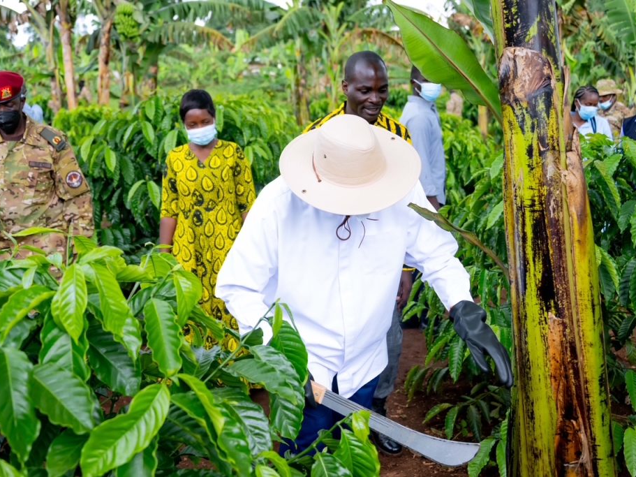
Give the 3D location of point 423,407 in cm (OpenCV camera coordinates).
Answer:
(60, 95, 421)

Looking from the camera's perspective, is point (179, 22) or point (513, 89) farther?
point (179, 22)

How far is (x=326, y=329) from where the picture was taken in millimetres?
2564

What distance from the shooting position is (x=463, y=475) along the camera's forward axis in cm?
346

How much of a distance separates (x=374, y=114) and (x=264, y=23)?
12300 mm

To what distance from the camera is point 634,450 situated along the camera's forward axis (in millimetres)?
2642

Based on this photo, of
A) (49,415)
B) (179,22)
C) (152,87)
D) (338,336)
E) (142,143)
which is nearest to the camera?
(49,415)

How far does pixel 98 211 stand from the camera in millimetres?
5393

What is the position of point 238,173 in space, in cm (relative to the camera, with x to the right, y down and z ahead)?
(-45, -36, 418)

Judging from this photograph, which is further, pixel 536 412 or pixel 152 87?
pixel 152 87

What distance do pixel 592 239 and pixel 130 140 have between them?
4.02 meters

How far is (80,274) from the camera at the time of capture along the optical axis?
3.98ft

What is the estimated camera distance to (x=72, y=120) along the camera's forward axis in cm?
671

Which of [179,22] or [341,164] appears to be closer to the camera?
[341,164]

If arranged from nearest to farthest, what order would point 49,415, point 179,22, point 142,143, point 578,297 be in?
1. point 49,415
2. point 578,297
3. point 142,143
4. point 179,22

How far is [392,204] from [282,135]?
346cm

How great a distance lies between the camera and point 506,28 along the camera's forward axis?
6.75ft

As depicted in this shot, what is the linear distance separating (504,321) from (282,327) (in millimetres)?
1736

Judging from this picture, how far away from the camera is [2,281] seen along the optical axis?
1.35m

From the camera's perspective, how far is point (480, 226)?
323 cm

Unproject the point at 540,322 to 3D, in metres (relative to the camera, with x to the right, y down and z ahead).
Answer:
(0.61, 0.23, 2.06)

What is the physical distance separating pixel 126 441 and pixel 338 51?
525 inches

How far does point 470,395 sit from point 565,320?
207cm
